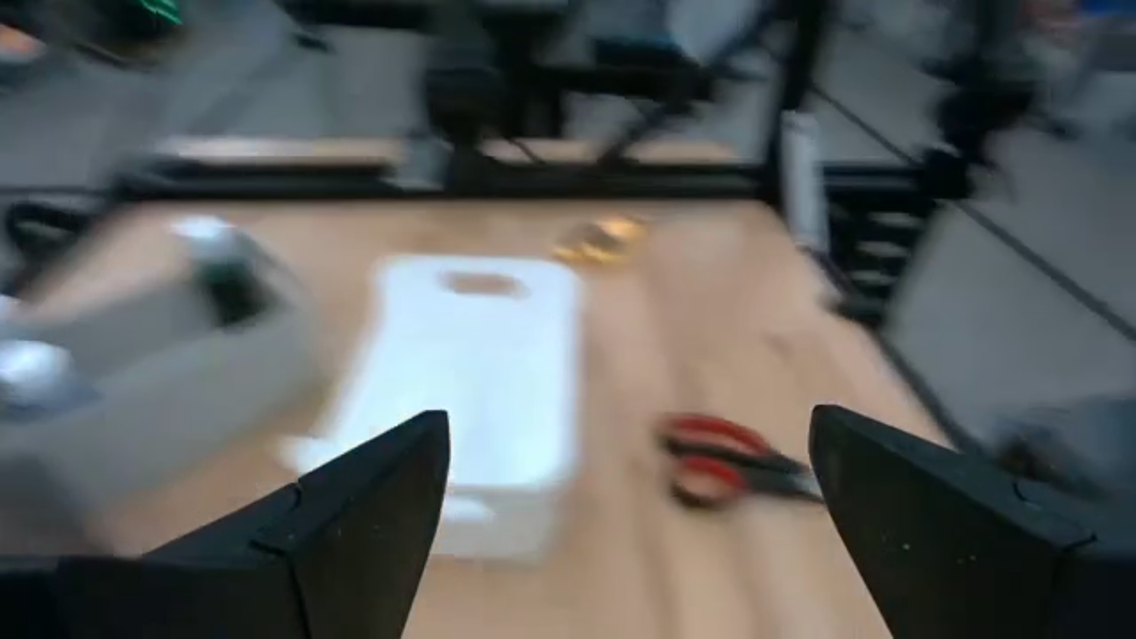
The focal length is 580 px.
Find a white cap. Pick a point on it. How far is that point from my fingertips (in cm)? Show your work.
Where the fingertips would meet: pixel (626, 425), depth ≈ 11.0 cm
White cap: pixel (38, 364), depth ≈ 29.0 cm
Forward = object depth − fingertip depth = 29.0 − 11.0 = 18.0 cm
Right of the fingertips ≈ -28.2 cm
Down from the fingertips ≈ 0.1 cm
Distance = √(forward² + right² + down²) = √(18.0² + (-28.2)² + 0.1²) = 33.5 cm
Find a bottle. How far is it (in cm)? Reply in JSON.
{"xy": [222, 256], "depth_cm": 40.3}
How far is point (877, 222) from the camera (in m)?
0.714
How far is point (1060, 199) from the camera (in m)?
2.552
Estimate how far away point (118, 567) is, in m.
0.040
